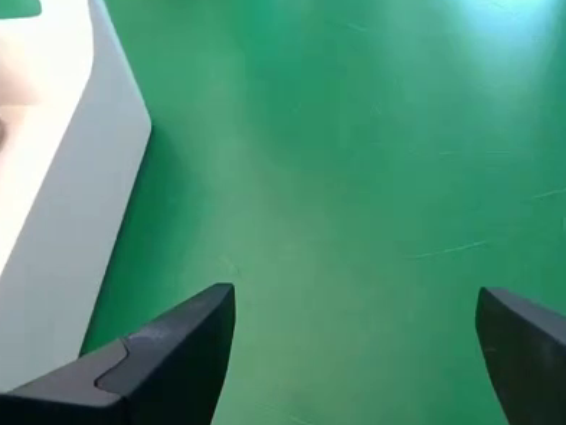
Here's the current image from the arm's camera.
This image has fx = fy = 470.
Q: Is the spot at (0,319) nearer the camera than the spot at (340,350) is? Return a boolean.
A: true
Q: The spot at (392,242) is how far from the camera (m)?
A: That's 0.182m.
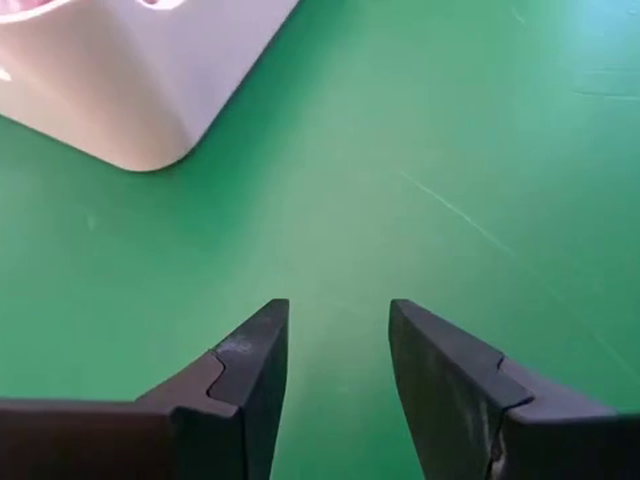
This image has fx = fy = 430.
Q: Is the spot at (544,78) nearer the camera than the spot at (103,119) is? Return a boolean.
A: false
Q: The spot at (246,396) is how far from the camera (m)?
A: That's 0.064m.
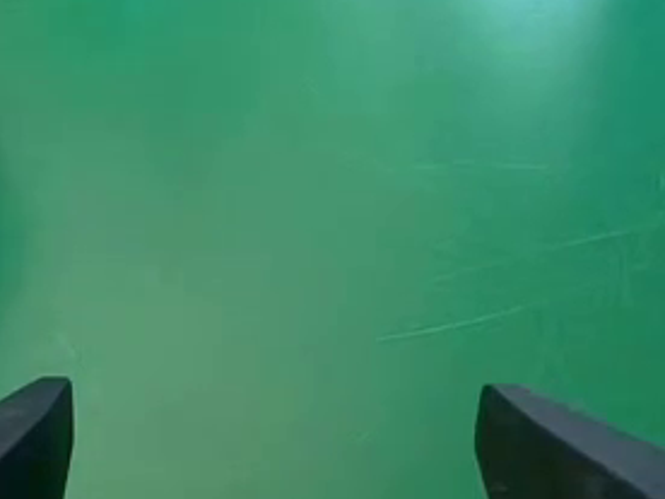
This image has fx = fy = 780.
Q: Is the spot at (59,15) nearer the camera than the spot at (109,362) is? Return a boolean.
A: false
Q: The spot at (179,100) is how far from the camera (m)?
A: That's 0.223m.
